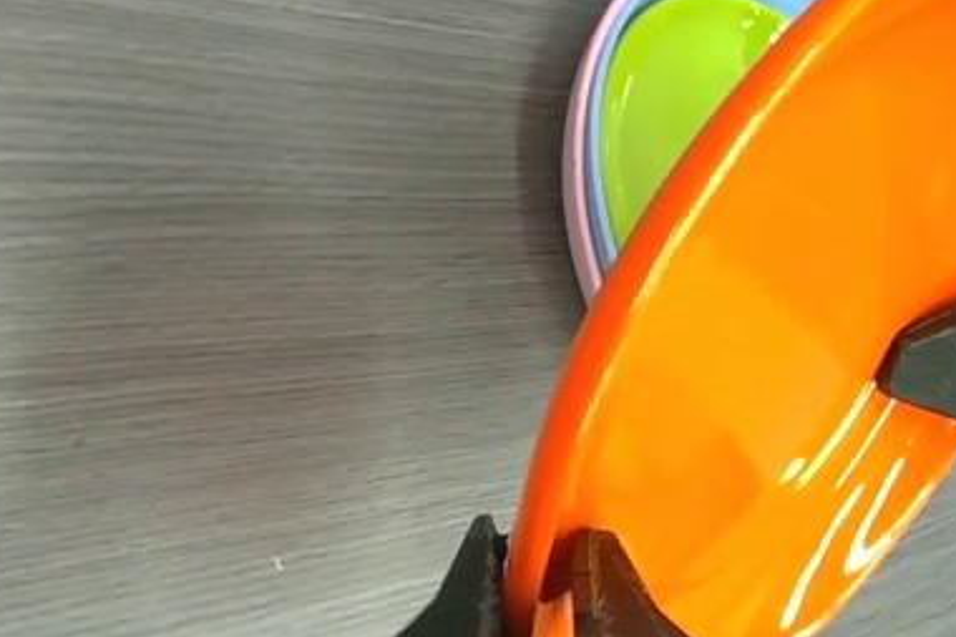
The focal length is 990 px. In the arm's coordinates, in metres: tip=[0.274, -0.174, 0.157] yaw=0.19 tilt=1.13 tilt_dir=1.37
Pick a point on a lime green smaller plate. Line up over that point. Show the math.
Lime green smaller plate: pixel (683, 54)
Spot straight below the gripper: (215, 541)
Offset right in the picture ≈ 0.149 m
Offset up in the picture ≈ 0.172 m
Picture right, in the arm's axes = (cos(yaw), sin(yaw)) = (cos(0.19), sin(0.19)) = (0.982, 0.189)
Picture up, in the arm's axes = (-sin(yaw), cos(yaw)) = (-0.189, 0.982)
Move = offset right × picture right + offset up × picture up = 0.149 × (0.982, 0.189) + 0.172 × (-0.189, 0.982) = (0.114, 0.197) m
Goal = tip + move = (0.274, -0.174) + (0.114, 0.197) = (0.388, 0.023) m
Distance to move = √(0.114² + 0.197²) = 0.228 m
Already lined up (within 0.02 m)? 0.228 ≥ 0.02, so no
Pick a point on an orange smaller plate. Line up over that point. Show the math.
Orange smaller plate: pixel (901, 159)
Spot straight below the gripper: (215, 541)
Offset right in the picture ≈ 0.052 m
Offset up in the picture ≈ 0.065 m
Picture right, in the arm's axes = (cos(yaw), sin(yaw)) = (cos(0.19), sin(0.19)) = (0.982, 0.189)
Picture up, in the arm's axes = (-sin(yaw), cos(yaw)) = (-0.189, 0.982)
Move = offset right × picture right + offset up × picture up = 0.052 × (0.982, 0.189) + 0.065 × (-0.189, 0.982) = (0.039, 0.074) m
Goal = tip + move = (0.274, -0.174) + (0.039, 0.074) = (0.313, -0.100) m
Distance to move = √(0.039² + 0.074²) = 0.084 m
Already lined up (within 0.02 m)? 0.084 ≥ 0.02, so no
